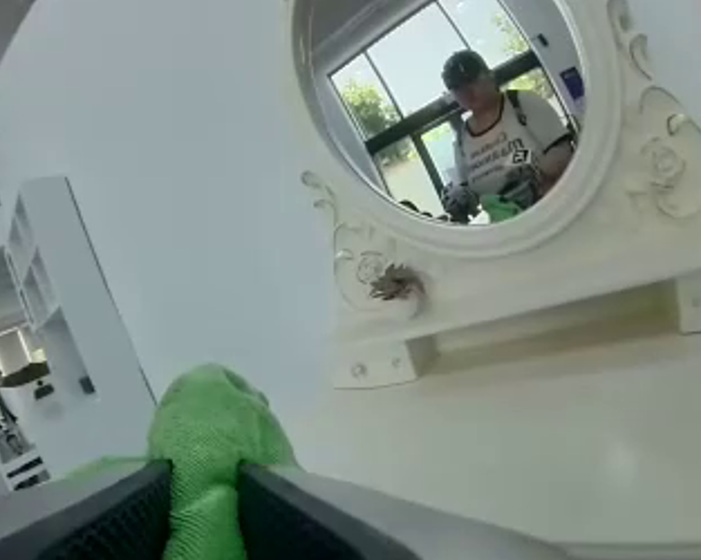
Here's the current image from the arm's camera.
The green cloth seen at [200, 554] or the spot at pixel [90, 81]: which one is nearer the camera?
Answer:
green cloth seen at [200, 554]
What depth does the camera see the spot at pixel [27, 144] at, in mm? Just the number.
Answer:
1406
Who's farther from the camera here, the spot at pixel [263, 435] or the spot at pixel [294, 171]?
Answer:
spot at pixel [294, 171]
